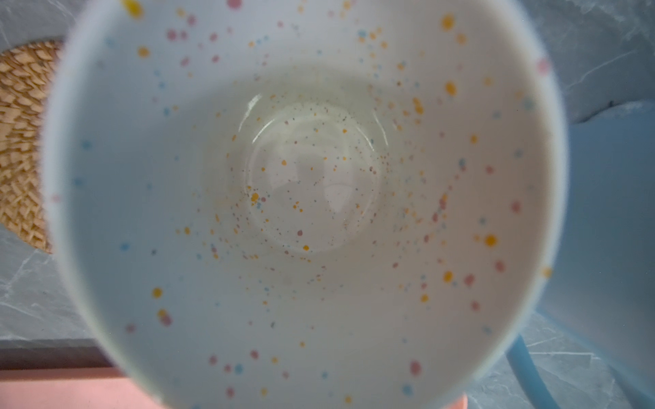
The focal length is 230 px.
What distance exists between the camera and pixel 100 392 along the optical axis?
0.15 m

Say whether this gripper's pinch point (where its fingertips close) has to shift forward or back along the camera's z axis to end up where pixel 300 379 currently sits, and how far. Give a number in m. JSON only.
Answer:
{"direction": "back", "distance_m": 0.038}

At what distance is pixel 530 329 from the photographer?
18.0 cm

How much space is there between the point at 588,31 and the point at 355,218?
0.19 m

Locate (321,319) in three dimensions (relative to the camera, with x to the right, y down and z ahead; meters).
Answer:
(0.001, 0.038, 0.076)

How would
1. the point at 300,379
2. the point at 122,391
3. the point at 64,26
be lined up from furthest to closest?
the point at 122,391 → the point at 64,26 → the point at 300,379

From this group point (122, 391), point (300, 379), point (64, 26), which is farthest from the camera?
point (122, 391)

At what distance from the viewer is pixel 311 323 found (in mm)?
74

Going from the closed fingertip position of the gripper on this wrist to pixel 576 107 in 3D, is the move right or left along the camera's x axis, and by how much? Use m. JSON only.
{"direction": "right", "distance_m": 0.173}

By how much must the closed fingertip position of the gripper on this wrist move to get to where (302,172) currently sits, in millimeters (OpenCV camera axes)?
(-8, -63, 27)

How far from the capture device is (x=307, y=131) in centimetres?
11.8

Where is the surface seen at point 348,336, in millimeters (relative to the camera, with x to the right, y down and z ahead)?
(9, 38, 67)

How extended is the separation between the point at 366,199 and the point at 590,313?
0.277 ft

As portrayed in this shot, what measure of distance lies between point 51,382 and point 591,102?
1.268ft

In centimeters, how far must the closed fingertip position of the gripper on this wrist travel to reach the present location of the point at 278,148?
8.1

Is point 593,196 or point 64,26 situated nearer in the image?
point 593,196

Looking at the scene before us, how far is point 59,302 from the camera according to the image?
13.8 cm

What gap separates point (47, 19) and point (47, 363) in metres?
0.19

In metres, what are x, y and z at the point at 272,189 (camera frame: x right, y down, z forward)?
(-0.025, -0.004, 0.121)

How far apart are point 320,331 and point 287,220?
0.202 feet

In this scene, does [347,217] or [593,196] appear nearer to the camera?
[593,196]

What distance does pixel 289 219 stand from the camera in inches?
4.87

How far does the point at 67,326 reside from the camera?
0.14m

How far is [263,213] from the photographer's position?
4.79 inches

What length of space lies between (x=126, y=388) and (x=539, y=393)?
22.7 centimetres

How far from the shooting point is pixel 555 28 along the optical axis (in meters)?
0.14
